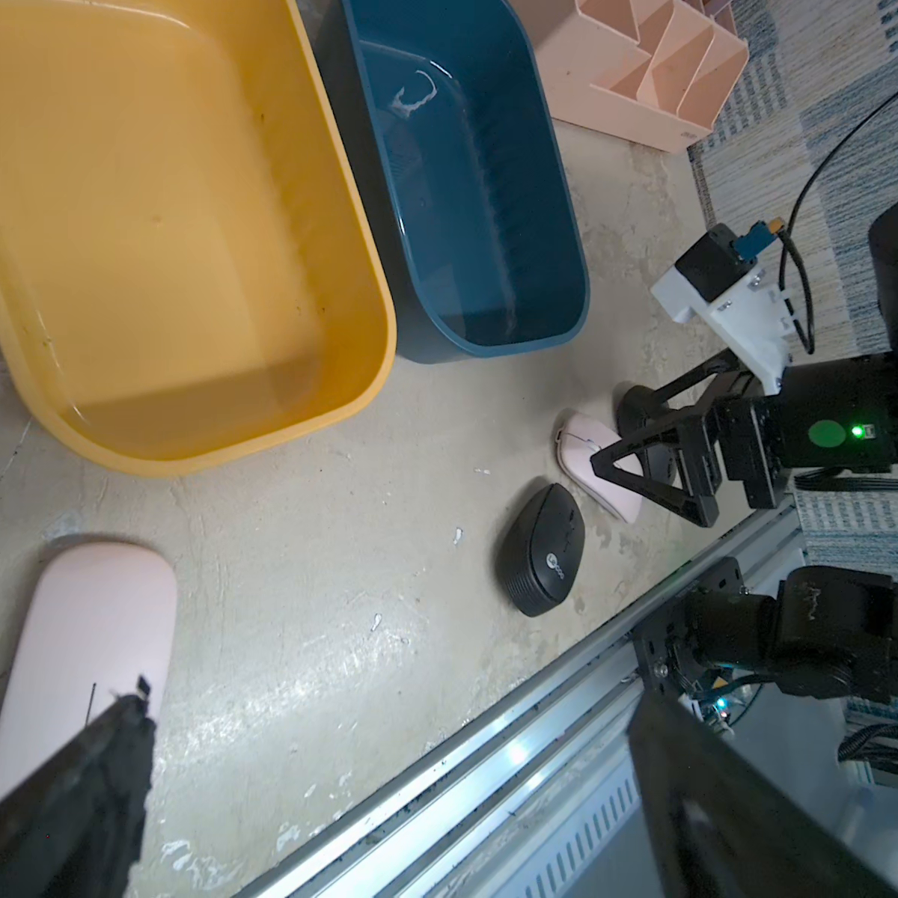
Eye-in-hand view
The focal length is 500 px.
In the tool frame, the yellow bin at x=135, y=141 is offset from the fingertips by fourteen centimetres left, ten centimetres up and twenty-three centimetres forward.
